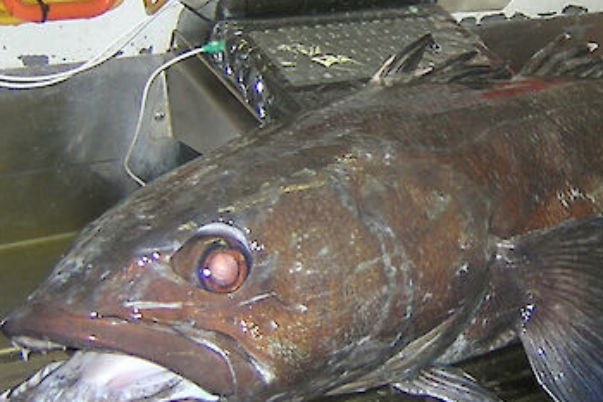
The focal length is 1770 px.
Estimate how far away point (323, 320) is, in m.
1.350
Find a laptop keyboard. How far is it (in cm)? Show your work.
Position in the image: (326, 56)
Opposite edges: (223, 76), (467, 31)
Size in the image = sqrt((467 - 223)^2 + (76 - 31)^2) = 248 px
Physical size: about 24.4 cm
Distance from the camera = focal length * physical size / size in the image = 1770 * 24.4 / 248 = 174.1 cm
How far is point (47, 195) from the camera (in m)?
1.817
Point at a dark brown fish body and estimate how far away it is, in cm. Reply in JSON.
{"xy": [409, 252], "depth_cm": 139.9}
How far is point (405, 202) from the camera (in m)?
1.418
